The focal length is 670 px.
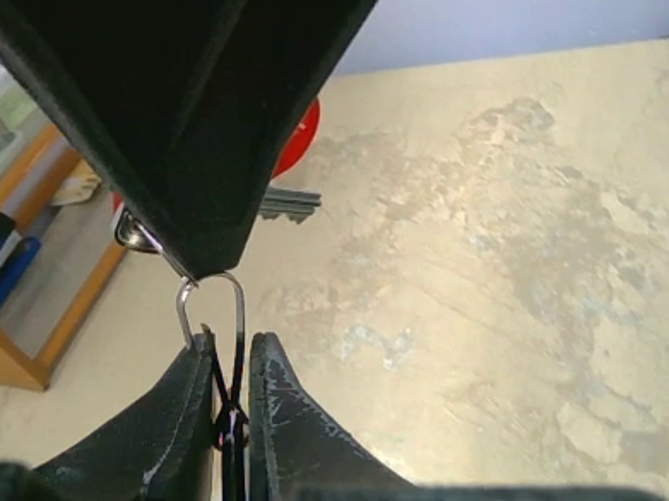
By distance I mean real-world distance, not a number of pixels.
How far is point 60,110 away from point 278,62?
0.124 feet

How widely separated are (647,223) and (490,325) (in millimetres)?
138

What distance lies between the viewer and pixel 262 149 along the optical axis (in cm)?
11.6

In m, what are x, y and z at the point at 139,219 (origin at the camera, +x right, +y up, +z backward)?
(-0.033, 0.005, -0.110)

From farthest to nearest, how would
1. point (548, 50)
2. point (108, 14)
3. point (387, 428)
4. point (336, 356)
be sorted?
point (548, 50) → point (336, 356) → point (387, 428) → point (108, 14)

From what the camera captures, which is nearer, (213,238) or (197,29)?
(197,29)

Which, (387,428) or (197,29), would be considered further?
(387,428)

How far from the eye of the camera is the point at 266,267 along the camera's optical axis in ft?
1.950

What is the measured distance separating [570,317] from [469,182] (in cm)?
16.3

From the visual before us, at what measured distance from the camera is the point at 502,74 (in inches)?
26.30

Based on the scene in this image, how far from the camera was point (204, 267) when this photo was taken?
0.416 ft

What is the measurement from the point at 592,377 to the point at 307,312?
0.713 ft

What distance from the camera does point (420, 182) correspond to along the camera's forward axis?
0.604 meters

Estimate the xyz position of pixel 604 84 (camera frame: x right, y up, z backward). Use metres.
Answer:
(0.240, 0.149, -0.613)

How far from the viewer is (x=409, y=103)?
68.7 centimetres

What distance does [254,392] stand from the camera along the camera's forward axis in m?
0.106

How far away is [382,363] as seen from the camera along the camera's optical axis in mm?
491

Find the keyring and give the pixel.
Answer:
[211,306]
